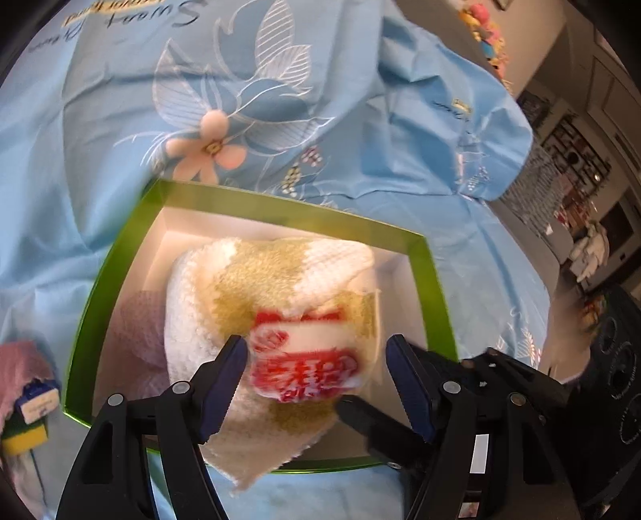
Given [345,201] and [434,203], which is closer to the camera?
[345,201]

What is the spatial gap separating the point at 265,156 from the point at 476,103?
1.618 feet

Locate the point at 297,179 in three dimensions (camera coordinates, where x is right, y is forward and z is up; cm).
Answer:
(-2.7, 30.5, 12.2)

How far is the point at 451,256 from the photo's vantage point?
372mm

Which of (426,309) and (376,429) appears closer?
(376,429)

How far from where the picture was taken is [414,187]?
0.439m

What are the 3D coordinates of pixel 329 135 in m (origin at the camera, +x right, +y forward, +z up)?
(0.014, 0.275, 0.172)

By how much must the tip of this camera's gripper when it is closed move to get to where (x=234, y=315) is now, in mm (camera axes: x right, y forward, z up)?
(-57, 30, 5)

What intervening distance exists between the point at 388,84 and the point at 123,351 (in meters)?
0.449

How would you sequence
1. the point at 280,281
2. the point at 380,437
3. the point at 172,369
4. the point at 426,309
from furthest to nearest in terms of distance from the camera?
the point at 426,309 → the point at 280,281 → the point at 172,369 → the point at 380,437

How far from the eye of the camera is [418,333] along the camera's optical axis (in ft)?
0.708

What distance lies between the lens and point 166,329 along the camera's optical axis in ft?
0.453

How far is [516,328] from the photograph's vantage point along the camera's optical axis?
0.321m

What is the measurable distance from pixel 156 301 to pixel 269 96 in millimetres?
193

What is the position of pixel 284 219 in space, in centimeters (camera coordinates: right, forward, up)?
(-3.1, 22.0, 4.9)

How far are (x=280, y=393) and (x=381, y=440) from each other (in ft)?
0.192

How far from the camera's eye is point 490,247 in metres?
0.449

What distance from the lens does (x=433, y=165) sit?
426 millimetres

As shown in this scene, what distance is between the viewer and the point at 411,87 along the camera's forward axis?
285 mm

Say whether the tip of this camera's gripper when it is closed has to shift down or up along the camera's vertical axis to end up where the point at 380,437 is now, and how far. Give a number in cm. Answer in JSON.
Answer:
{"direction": "down", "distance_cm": 3.2}

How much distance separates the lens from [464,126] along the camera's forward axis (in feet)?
1.125

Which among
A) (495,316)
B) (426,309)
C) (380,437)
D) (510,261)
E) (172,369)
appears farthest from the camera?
(510,261)

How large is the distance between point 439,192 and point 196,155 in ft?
1.656

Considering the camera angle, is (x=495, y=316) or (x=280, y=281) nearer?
(x=280, y=281)

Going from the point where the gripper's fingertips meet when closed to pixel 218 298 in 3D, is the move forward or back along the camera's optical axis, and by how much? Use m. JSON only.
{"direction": "forward", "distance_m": 0.028}

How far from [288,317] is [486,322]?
0.324 metres

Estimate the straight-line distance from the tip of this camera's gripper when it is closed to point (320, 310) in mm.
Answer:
51
